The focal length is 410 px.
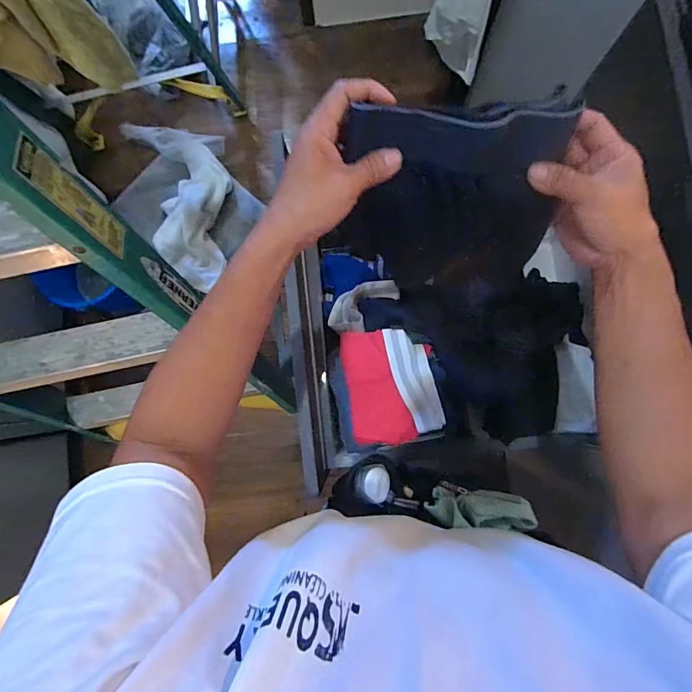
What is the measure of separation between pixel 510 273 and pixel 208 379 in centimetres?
55.2

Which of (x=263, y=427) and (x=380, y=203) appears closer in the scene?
(x=380, y=203)

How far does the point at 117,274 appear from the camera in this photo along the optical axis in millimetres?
516

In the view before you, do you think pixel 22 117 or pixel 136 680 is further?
pixel 22 117

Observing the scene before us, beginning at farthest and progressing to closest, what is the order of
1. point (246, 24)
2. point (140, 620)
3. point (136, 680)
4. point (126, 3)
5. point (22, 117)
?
point (246, 24) > point (126, 3) > point (22, 117) > point (140, 620) > point (136, 680)

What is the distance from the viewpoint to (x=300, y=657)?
0.215 m

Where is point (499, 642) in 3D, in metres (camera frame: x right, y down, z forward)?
(0.089, 0.171, 0.238)

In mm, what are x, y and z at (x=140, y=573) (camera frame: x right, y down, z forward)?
(-112, 125, 226)

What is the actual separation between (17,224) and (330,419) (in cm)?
49.0

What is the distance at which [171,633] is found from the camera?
0.681ft

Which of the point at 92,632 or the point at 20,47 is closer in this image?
the point at 92,632

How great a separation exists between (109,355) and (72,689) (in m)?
0.676

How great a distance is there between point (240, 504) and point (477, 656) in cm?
95.9

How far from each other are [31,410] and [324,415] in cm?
79.6

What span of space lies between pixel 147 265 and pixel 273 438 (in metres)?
0.651

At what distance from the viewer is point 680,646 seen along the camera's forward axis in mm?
211

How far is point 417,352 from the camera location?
652 mm

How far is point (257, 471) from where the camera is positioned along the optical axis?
1098mm

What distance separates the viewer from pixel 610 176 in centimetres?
30.7

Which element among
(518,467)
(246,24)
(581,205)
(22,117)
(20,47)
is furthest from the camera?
(246,24)

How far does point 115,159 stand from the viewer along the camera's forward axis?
57.04 inches

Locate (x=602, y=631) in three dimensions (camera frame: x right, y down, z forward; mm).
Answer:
(146, 163, 235)

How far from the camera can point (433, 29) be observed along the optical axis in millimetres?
943
